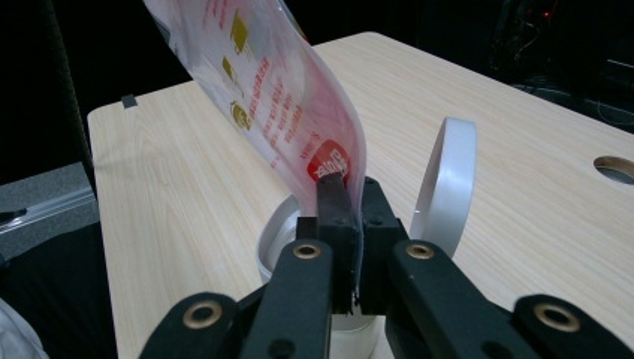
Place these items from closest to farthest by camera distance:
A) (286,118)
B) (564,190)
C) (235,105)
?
(286,118) < (235,105) < (564,190)

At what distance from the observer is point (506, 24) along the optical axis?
1.511 meters

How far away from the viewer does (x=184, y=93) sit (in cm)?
56.3

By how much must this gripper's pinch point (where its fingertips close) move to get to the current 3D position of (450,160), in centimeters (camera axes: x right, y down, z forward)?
(3.9, -1.3, 0.2)

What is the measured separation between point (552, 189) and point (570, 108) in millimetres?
1549

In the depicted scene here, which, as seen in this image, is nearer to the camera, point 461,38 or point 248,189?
point 248,189

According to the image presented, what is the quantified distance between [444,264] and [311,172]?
0.093 m

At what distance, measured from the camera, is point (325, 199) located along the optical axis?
0.307ft

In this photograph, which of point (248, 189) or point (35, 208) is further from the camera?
point (35, 208)

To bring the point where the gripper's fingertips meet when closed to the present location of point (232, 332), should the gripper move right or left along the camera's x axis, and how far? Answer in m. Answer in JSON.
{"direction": "left", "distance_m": 0.023}

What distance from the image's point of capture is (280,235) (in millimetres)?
205

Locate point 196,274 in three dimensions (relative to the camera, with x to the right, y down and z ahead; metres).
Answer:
(-0.108, 0.086, 0.292)

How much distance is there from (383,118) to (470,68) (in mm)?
1261

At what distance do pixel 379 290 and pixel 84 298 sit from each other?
1.357 feet

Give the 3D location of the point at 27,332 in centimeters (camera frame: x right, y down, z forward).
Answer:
(-28.5, 15.2, 31.9)

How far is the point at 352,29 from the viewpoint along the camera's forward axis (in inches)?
60.72

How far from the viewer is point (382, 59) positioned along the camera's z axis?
619 millimetres

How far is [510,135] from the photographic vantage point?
419mm

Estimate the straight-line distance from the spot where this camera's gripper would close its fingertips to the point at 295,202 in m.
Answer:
0.105

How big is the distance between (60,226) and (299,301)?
1.446 metres

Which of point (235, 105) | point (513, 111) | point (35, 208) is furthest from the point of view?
point (35, 208)

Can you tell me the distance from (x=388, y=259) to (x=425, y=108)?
17.57 inches

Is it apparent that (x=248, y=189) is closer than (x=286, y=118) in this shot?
No

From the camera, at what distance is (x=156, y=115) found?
0.510 meters

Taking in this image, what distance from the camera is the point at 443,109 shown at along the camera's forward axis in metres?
0.473

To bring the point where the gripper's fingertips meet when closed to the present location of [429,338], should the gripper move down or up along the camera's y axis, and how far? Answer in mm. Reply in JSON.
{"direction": "down", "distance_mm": 20}

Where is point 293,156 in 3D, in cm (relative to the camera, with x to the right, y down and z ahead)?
(-1.1, -1.1, 16.0)
